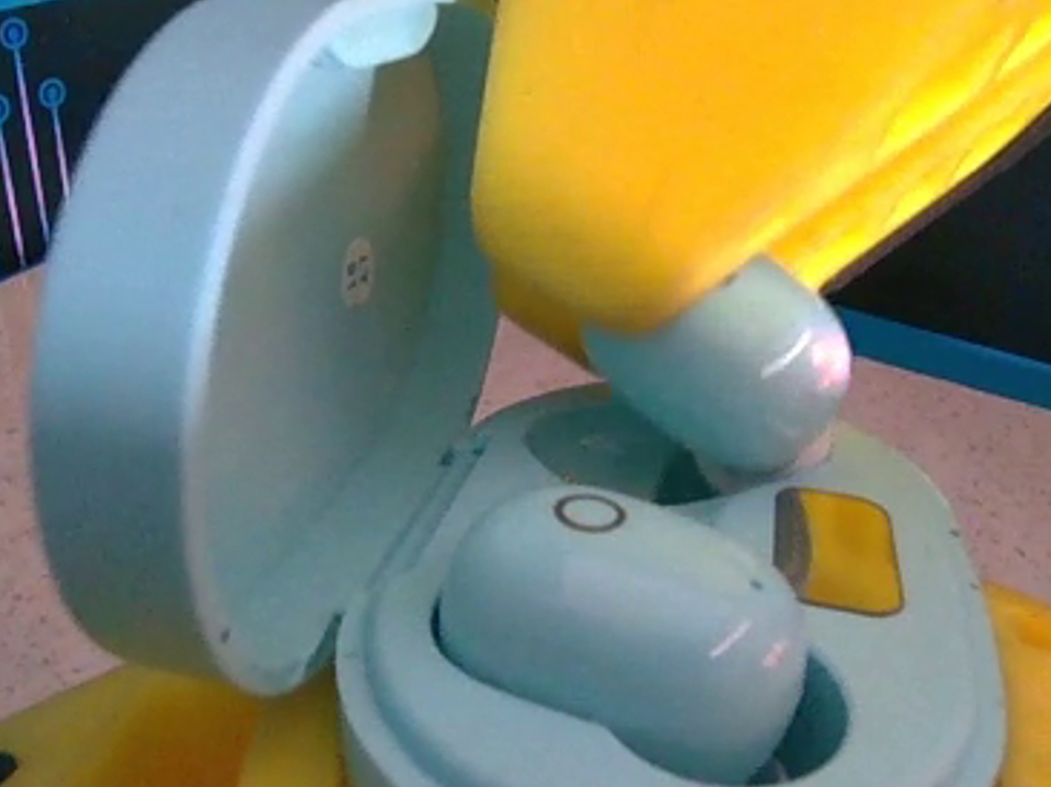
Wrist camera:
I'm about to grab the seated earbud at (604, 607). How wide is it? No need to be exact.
About 1 centimetre, judging by the image.

